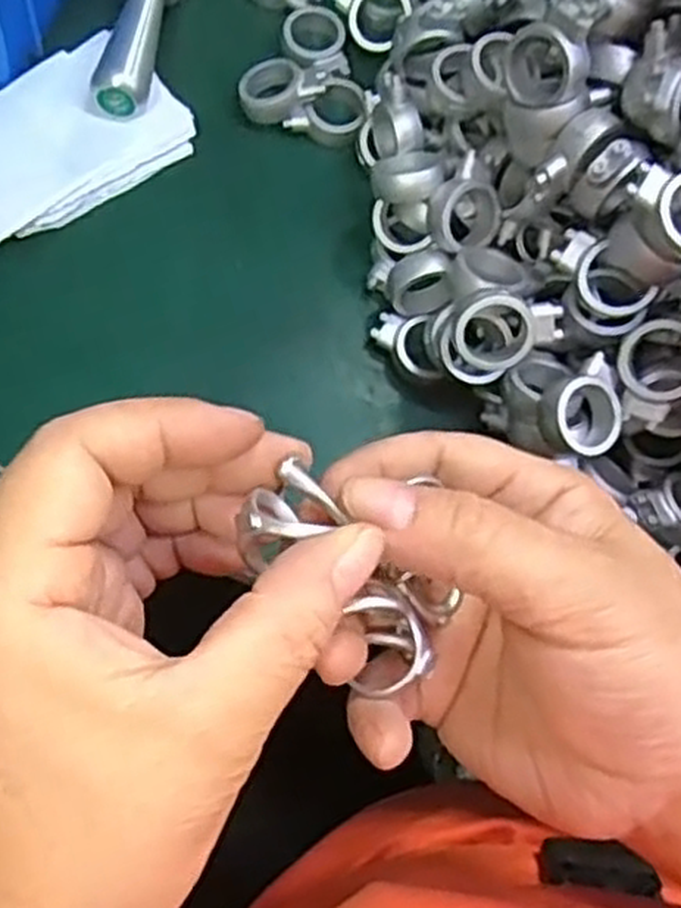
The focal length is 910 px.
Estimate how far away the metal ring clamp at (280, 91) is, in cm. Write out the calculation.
Edges: (237, 89), (324, 89)
True size ≈ 3.5 cm
Apparent size = 324 - 237 = 87 px
Depth = focal length · true size / apparent size = 910 · 3.5 / 87 = 36.6 cm
